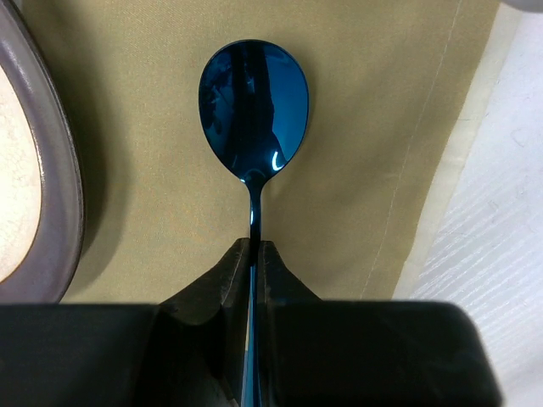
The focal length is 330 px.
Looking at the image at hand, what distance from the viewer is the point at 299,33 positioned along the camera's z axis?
12.1 centimetres

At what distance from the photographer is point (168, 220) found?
15.5 centimetres

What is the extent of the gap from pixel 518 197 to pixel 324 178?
8.1cm

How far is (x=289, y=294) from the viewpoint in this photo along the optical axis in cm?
8.4

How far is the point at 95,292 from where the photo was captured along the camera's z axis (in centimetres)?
17.6

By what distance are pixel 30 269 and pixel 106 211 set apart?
45 mm

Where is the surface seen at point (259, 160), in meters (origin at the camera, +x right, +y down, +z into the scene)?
(-0.003, -0.018, 0.121)

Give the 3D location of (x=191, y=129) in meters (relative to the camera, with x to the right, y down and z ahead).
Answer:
(-0.032, -0.033, 0.138)

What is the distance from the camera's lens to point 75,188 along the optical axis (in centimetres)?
13.0

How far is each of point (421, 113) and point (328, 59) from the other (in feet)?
0.133

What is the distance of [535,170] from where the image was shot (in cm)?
13.1

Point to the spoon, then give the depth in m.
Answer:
[254, 106], 0.114 m

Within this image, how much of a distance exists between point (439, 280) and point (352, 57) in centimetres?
10.7

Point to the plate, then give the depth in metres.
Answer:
(59, 170), 0.130 metres

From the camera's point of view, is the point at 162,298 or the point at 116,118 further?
the point at 162,298

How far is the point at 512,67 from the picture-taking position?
11.9cm

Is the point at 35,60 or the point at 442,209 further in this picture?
the point at 442,209

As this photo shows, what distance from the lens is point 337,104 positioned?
0.128 metres
